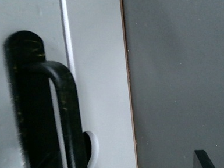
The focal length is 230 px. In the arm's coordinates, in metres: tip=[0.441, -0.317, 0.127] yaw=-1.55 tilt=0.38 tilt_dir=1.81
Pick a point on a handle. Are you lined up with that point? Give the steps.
Handle: at (65, 130)
Going straight down, the gripper lands at: (172, 111)
Error right in the image: about -0.028 m
Error up in the image: about 0.036 m, after correcting for the viewing angle (in raw pixels, the point is below the landing spot)
Image right, in the arm's axes = (cos(yaw), sin(yaw)) = (cos(-1.55), sin(-1.55)) = (0.021, -1.000)
Image up, in the arm's axes = (-sin(yaw), cos(yaw)) = (1.000, 0.021)
Move = error right * image right + error up * image up = -0.028 * (0.021, -1.000) + 0.036 * (1.000, 0.021) = (0.035, 0.029) m
Target = tip + move = (0.441, -0.317) + (0.035, 0.029) = (0.476, -0.288) m
Length of the move = sqrt(0.035^2 + 0.029^2) = 0.045 m
Lined up (within 0.02 m)? 0.045 >= 0.02, so no
